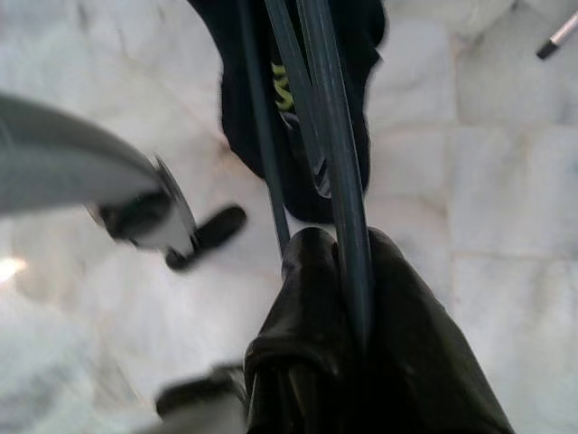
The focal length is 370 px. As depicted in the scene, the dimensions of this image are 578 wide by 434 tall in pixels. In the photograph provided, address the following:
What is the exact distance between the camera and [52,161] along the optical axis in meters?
0.27

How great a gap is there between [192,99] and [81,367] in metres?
0.62

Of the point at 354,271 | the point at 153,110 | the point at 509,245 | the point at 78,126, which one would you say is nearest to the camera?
the point at 354,271

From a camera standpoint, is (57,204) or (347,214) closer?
(347,214)

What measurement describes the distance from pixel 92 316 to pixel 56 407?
0.18 metres

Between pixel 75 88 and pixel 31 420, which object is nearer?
pixel 31 420

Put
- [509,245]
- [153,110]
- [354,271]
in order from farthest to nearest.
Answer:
[153,110] → [509,245] → [354,271]

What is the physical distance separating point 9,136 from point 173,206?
0.21 metres

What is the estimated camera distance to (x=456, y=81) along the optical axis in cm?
76.7

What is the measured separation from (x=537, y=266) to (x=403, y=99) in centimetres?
41.7

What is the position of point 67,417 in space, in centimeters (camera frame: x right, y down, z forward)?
(-43.0, 39.3, 69.6)

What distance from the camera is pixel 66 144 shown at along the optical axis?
0.28 m

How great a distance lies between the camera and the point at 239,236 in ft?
2.41

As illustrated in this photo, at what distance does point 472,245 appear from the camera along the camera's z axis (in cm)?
67.5

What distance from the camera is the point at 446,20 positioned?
0.81 m

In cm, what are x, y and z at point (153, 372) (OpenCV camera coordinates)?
(-26.1, 30.4, 69.1)

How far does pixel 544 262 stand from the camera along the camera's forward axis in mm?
649

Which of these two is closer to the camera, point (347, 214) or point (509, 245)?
point (347, 214)

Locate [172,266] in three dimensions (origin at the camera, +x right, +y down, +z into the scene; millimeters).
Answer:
(-229, 103, 711)

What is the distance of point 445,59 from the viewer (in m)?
0.79

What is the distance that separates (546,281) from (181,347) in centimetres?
68.6

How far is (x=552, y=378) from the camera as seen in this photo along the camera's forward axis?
60.4 centimetres
